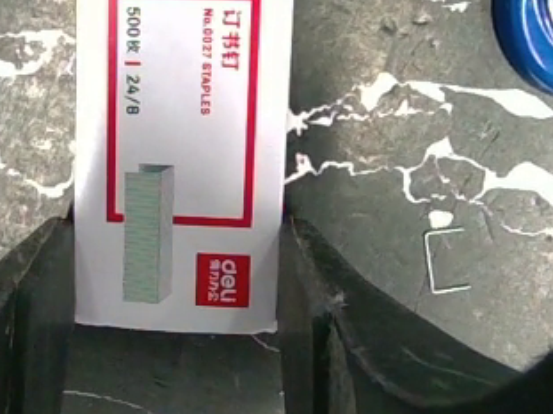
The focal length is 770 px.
[request] Point (121, 361) and point (328, 400): which of them is farther from the lens?
A) point (121, 361) B) point (328, 400)
[reply] A
[request] Which is nearer in depth, point (480, 15) or point (43, 352)?
A) point (480, 15) B) point (43, 352)
[reply] B
[request] dist point (157, 135) to point (365, 89), in cm? Round it.
[reply] 4 cm
[request] Check which of point (313, 404) and point (157, 135) is farther from the camera.
A) point (313, 404) B) point (157, 135)
[reply] B
